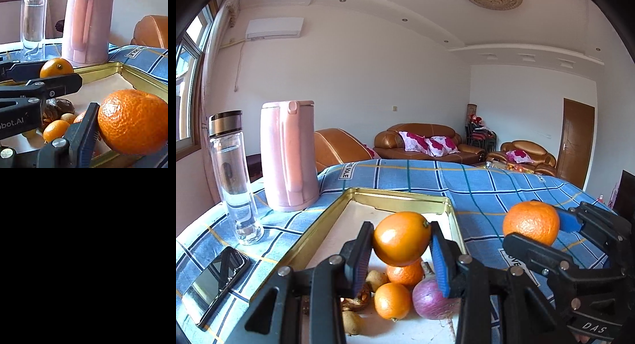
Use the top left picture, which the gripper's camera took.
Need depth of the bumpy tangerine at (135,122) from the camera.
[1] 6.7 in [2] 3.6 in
[2]
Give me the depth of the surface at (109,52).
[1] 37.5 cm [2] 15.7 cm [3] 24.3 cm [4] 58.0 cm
[4]
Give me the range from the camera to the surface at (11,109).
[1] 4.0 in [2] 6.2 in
[1]
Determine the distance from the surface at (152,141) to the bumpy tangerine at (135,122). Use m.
0.014 m.
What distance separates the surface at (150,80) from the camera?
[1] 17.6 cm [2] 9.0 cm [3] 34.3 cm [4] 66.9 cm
[3]
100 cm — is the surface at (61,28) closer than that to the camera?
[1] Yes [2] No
[2]
